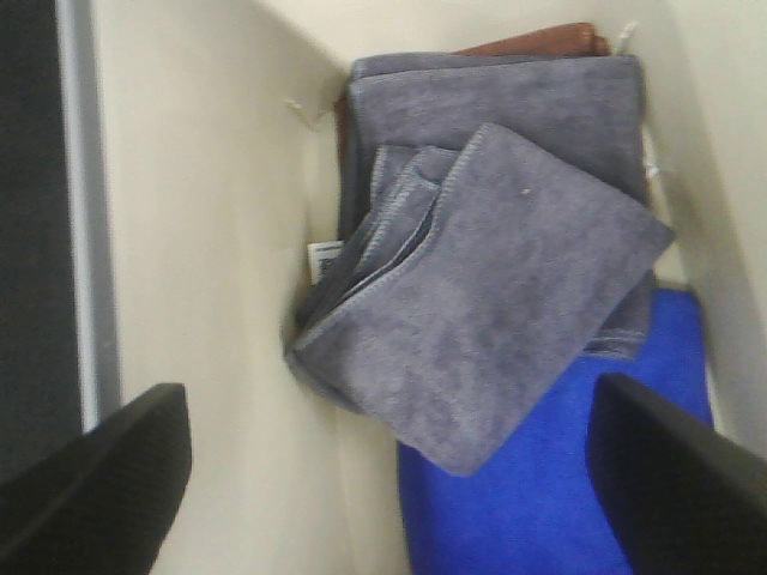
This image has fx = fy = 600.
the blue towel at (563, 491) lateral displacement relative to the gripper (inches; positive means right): +4
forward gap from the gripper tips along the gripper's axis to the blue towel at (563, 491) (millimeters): 154
